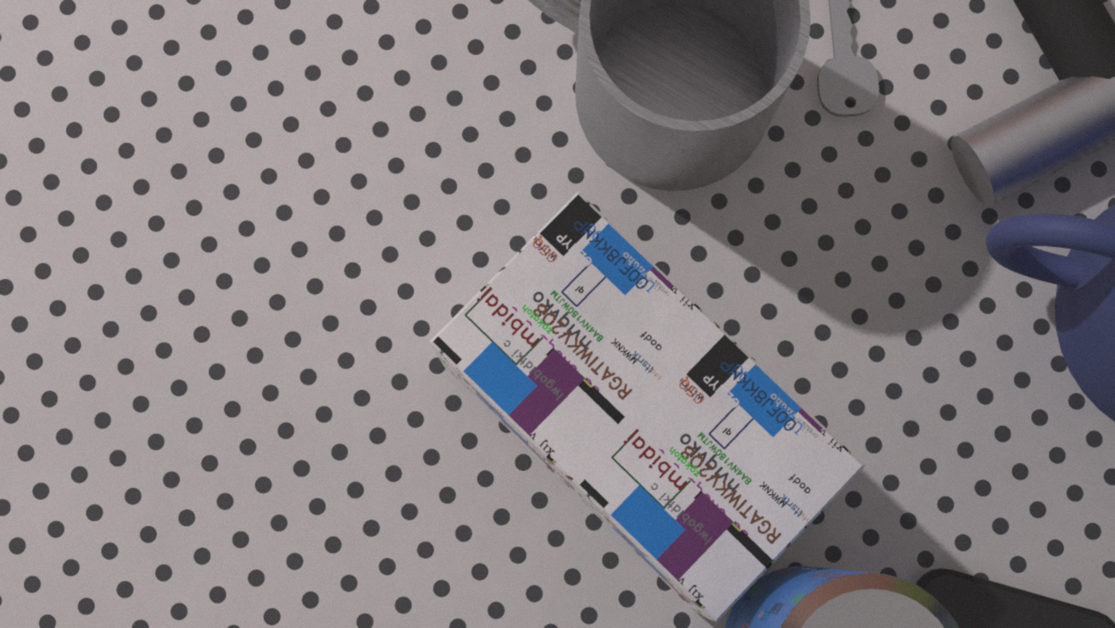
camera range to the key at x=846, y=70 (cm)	61
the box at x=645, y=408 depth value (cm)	52
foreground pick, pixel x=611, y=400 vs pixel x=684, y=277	pixel x=611, y=400
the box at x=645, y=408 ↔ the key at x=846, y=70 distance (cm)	16
